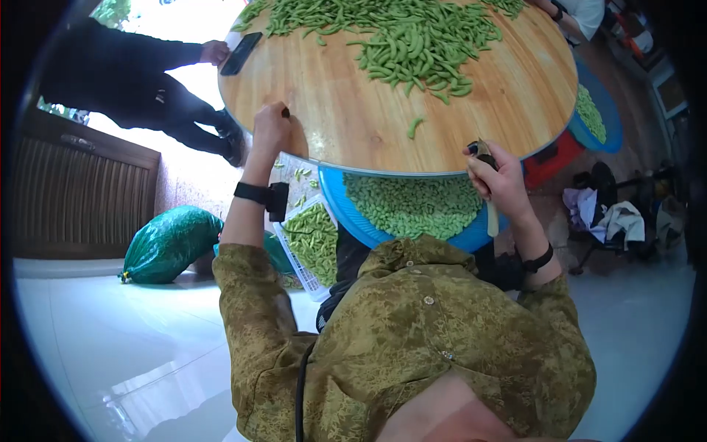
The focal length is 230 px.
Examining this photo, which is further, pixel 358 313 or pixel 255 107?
pixel 255 107

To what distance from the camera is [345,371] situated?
0.514 ft

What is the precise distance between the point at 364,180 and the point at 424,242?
0.20 metres

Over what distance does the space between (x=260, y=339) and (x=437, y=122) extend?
1.419 ft

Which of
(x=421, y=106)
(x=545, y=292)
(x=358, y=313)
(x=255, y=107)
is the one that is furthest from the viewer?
(x=255, y=107)

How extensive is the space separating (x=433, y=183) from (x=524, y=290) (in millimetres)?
325

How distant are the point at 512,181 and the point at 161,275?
1496mm

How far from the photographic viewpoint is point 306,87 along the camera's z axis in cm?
42.0

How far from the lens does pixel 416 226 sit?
1.583 ft

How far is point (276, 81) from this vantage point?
43.4cm

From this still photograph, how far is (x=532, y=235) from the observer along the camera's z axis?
261mm

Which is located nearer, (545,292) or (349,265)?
(545,292)

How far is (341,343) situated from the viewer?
20.2 cm

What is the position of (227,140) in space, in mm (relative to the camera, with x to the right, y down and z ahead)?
(-872, -495, 1293)

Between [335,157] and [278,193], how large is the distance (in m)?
0.12

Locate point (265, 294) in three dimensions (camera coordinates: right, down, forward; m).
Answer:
(-0.131, 0.116, 0.292)

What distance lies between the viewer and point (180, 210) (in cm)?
111.2

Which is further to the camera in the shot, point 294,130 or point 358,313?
point 294,130

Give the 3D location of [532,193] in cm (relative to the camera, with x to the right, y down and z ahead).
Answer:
(104.5, -12.1, 105.1)

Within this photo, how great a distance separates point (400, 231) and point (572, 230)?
4.044ft

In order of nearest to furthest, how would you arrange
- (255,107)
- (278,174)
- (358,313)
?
(358,313)
(255,107)
(278,174)

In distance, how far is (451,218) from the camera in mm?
471

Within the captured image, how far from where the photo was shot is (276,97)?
0.43m
